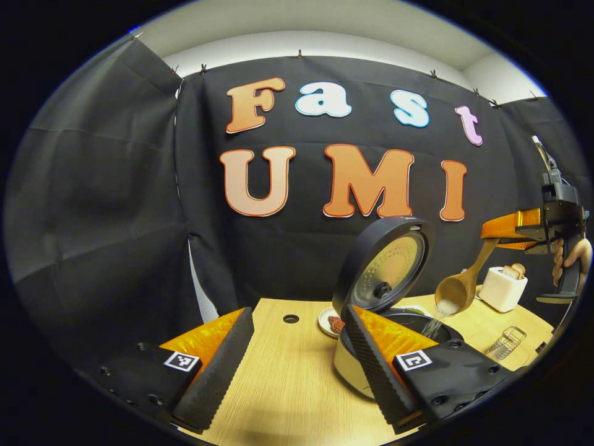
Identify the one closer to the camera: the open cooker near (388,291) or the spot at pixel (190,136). The open cooker near (388,291)
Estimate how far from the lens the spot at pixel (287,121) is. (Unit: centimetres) 70.1 cm
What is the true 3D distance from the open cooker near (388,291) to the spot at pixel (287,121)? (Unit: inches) 29.6 in
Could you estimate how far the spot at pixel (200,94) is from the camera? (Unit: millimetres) 731 mm
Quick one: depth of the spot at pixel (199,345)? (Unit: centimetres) 7.9 cm
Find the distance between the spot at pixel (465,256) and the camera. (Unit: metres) 0.719 m
